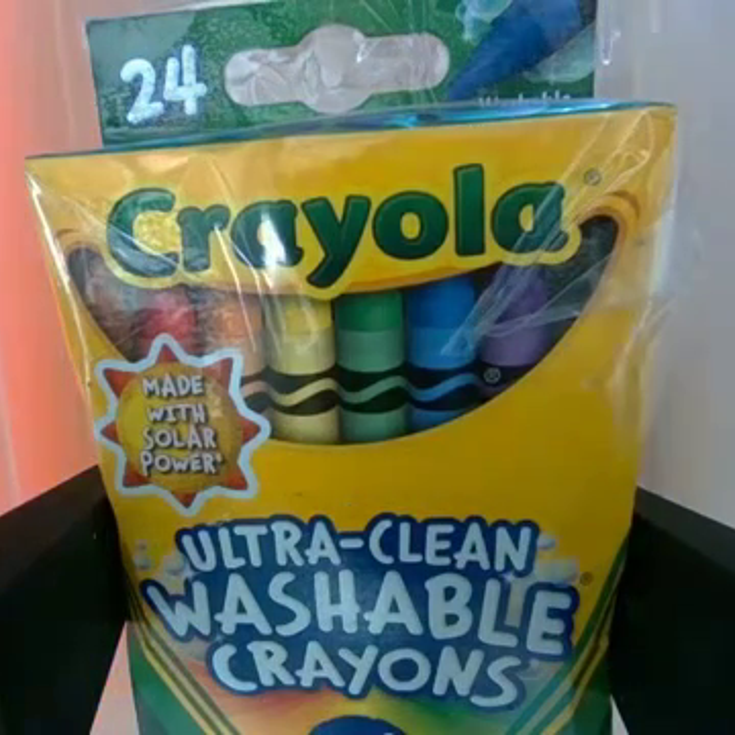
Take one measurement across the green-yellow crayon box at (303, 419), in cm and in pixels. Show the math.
Physical span ≈ 6.4 cm
Edge pixels: (94, 419), (642, 419)
Apparent span = 642 - 94 = 548 px
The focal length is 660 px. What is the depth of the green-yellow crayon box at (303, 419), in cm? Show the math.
Depth = focal length * physical span / apparent span = 660 * 6.4 / 548 = 7.7 cm
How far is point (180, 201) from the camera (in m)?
0.073
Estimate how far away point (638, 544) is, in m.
0.079
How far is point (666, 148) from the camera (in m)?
0.068
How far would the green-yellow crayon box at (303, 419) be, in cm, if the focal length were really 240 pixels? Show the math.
Depth = focal length * physical span / apparent span = 240 * 6.4 / 548 = 2.8 cm
